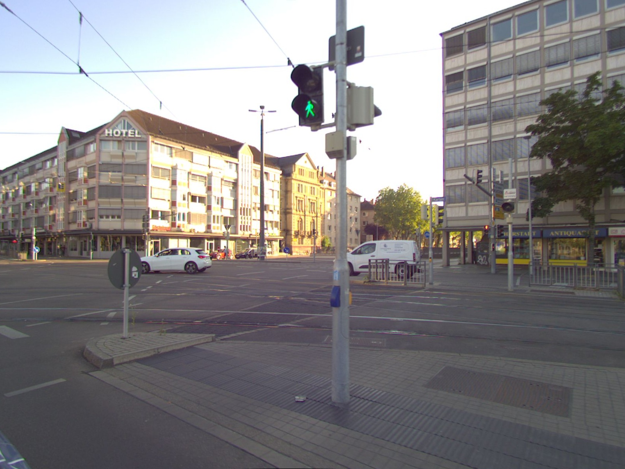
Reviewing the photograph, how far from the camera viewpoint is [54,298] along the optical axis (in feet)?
35.8

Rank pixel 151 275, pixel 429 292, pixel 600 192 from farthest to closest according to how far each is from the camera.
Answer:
1. pixel 600 192
2. pixel 151 275
3. pixel 429 292

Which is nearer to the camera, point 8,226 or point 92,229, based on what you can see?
point 92,229

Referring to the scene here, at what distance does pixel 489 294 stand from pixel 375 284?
430cm

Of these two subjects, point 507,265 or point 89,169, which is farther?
point 89,169

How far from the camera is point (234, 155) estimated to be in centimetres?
6709

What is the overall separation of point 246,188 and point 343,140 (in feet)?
217

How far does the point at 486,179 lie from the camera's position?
31.7m

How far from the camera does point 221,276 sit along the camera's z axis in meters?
20.0

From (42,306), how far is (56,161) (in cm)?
6117

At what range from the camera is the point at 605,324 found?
27.2ft

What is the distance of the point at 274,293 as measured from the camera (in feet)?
42.6

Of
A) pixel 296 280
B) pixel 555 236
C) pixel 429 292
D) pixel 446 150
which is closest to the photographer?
pixel 429 292

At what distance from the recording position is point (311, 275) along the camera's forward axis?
72.4 feet

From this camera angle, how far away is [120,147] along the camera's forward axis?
51.9m

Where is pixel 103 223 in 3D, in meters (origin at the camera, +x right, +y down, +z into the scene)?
(-28.06, -1.47, 50.86)

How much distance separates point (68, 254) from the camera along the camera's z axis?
57218 millimetres

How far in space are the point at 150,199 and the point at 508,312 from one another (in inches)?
2017

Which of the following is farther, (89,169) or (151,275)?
(89,169)

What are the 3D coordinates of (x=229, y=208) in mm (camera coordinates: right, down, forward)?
(-13985, -4166, 65024)

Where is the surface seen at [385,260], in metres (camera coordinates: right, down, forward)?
(3.50, 1.20, 19.09)

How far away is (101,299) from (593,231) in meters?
26.1

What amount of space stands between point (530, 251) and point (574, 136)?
9.26 meters
